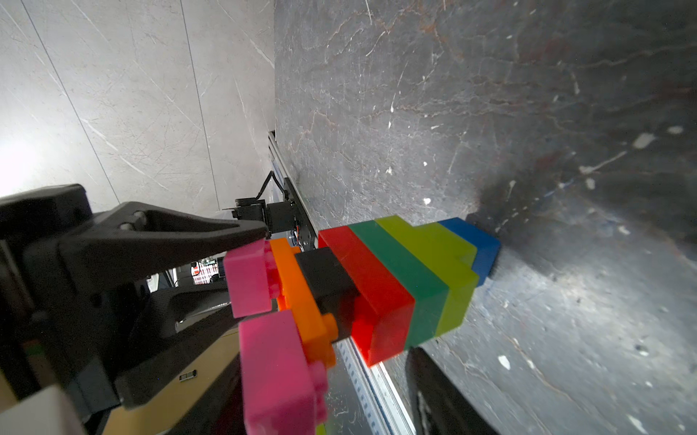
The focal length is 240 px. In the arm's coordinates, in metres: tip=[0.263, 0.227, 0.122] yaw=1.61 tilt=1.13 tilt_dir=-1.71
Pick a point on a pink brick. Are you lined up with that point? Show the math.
Pink brick: pixel (284, 385)
Going straight down, the gripper lands at: (400, 332)
Gap right in the picture ≈ 0.016 m (measured in the arm's xy plane; from this camera angle, the point appears left of the landing spot)
Gap up in the picture ≈ 0.014 m (measured in the arm's xy plane; from this camera angle, the point appears below the landing spot)
Picture right, in the arm's axes = (cos(yaw), sin(yaw)) = (cos(1.61), sin(1.61)) = (-0.039, 0.999)
Picture up, in the arm's axes = (-sin(yaw), cos(yaw)) = (-0.999, -0.039)
Move = gap right * picture right + gap up * picture up = 0.016 * (-0.039, 0.999) + 0.014 * (-0.999, -0.039) = (-0.015, 0.015) m
Goal = tip + move = (0.263, 0.227) + (-0.015, 0.015) = (0.248, 0.242) m
Length of the move = sqrt((-0.015)^2 + 0.015^2) = 0.021 m
Lined up (within 0.02 m)? 0.021 >= 0.02, so no
